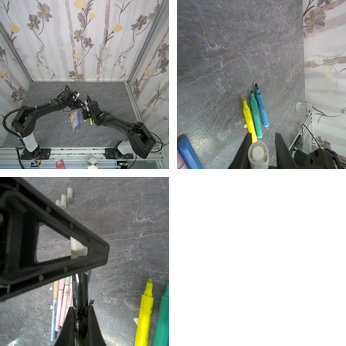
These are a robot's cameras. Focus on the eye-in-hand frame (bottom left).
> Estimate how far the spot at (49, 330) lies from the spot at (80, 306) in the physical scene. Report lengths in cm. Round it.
19
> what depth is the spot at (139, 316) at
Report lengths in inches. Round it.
6
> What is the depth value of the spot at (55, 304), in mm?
216
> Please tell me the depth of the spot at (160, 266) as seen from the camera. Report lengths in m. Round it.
0.16
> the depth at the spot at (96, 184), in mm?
246
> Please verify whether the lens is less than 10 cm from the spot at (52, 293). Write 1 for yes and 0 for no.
0
